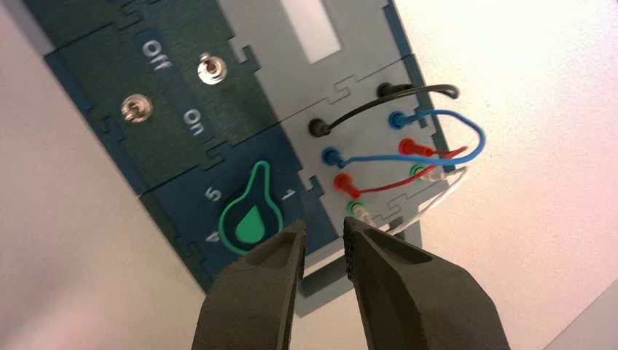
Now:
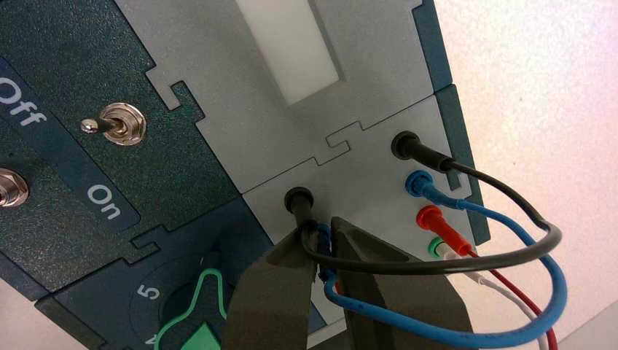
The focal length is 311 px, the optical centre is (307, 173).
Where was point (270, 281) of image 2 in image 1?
on the gripper
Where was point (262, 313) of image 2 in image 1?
on the gripper
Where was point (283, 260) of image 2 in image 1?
on the gripper
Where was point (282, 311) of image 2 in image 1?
on the gripper
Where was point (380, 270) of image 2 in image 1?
on the gripper
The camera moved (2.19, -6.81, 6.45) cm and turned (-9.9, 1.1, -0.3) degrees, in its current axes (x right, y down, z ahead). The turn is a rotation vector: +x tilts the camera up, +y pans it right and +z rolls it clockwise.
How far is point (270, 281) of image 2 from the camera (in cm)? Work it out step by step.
Same point in image 1: it moves with the camera, so can't triangulate
Estimated depth: about 7.9 cm
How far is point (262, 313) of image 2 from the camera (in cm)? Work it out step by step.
Same point in image 1: it moves with the camera, so can't triangulate
Estimated depth: about 7.0 cm
